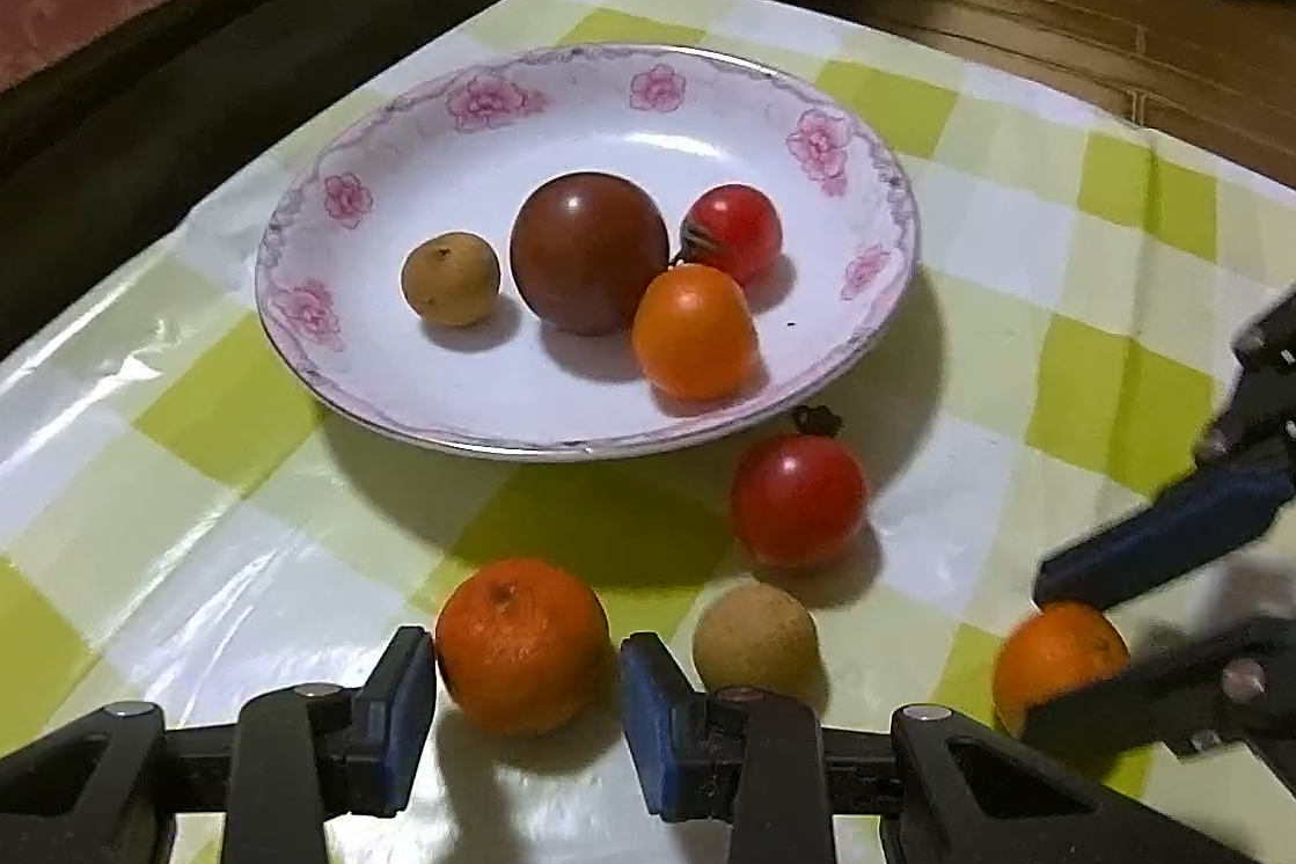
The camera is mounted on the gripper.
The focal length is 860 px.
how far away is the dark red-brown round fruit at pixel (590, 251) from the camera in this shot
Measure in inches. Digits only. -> 8.0
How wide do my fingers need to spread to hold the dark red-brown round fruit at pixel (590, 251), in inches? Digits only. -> 1.6
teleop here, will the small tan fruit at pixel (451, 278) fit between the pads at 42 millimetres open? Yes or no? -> Yes.
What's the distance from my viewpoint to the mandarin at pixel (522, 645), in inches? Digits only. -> 6.0
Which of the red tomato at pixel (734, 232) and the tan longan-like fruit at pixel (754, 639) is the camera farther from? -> red tomato
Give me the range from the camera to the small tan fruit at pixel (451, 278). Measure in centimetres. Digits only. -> 22.1
